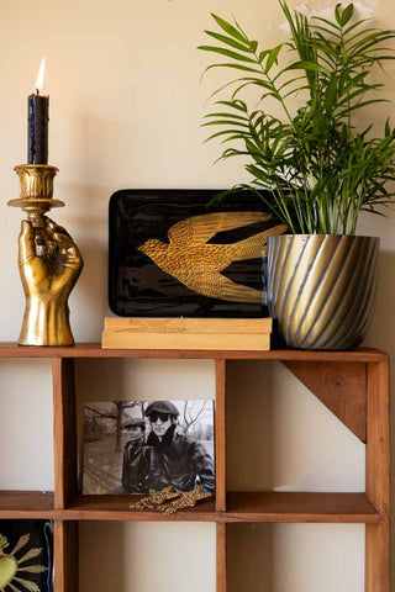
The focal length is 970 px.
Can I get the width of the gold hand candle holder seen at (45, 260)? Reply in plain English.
About 3 inches across.
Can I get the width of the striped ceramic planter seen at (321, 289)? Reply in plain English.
About 5 inches across.
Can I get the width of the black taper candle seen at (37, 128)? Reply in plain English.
About 1 inch across.
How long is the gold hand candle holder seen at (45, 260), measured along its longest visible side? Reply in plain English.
Approximately 8 inches.
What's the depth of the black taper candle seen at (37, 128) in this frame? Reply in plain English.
Estimated at 44 inches.
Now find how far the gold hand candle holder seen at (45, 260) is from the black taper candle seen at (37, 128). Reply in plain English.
approx 6 inches
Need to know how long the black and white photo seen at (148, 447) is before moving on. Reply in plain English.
About 6 inches.
